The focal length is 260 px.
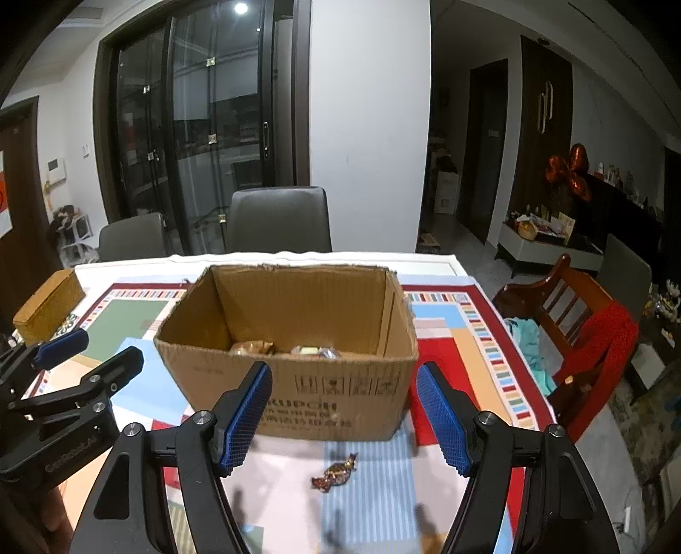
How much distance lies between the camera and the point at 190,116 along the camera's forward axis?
1081 millimetres

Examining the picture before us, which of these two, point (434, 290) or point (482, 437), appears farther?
point (434, 290)

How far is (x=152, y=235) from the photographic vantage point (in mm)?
725

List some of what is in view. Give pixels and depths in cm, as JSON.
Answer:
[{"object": "cardboard box", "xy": [294, 362], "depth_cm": 18.5}, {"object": "wrapped candy", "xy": [334, 468], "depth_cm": 23.0}]

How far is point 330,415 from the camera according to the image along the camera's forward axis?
0.228 m

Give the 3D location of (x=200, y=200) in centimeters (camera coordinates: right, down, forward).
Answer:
(-91.9, -58.8, 141.6)

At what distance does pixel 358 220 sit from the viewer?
137.9 cm

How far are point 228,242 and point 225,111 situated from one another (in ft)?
2.886

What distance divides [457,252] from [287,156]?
181.6 cm

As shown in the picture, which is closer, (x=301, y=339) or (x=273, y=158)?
(x=301, y=339)

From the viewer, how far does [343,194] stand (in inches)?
51.05

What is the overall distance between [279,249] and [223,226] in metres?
0.875

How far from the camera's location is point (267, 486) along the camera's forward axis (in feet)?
0.723

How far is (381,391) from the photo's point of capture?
20.3 centimetres

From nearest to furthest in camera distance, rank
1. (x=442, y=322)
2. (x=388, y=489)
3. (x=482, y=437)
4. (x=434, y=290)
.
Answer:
(x=482, y=437)
(x=388, y=489)
(x=442, y=322)
(x=434, y=290)

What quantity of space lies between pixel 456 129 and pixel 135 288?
3.747m

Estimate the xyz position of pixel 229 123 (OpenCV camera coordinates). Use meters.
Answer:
(-0.646, -0.950, 1.139)

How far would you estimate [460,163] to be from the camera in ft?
9.537
